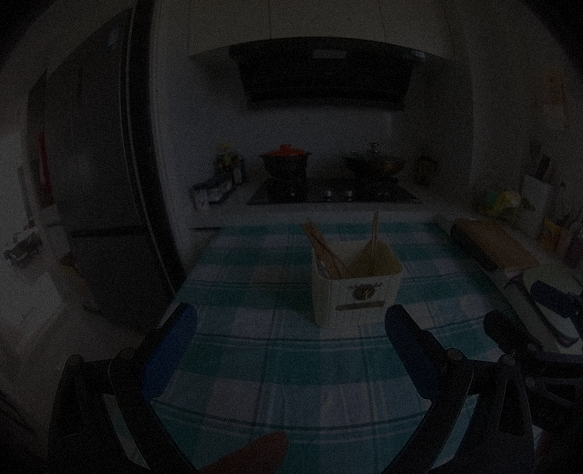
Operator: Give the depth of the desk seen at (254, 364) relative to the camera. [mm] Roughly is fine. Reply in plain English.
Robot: The depth is 352 millimeters.
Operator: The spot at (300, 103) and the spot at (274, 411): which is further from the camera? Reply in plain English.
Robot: Farther: the spot at (300, 103)
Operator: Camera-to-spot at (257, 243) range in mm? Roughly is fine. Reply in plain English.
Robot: Approximately 744 millimeters.
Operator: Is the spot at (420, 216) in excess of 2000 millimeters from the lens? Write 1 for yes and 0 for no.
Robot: 0
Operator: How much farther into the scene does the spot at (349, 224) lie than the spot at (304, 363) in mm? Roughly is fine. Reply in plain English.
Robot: Approximately 457 millimeters.
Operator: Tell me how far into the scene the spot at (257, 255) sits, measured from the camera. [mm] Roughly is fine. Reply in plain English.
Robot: Depth: 677 millimeters.
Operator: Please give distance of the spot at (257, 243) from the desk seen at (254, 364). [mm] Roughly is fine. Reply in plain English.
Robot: Just about 448 millimeters.
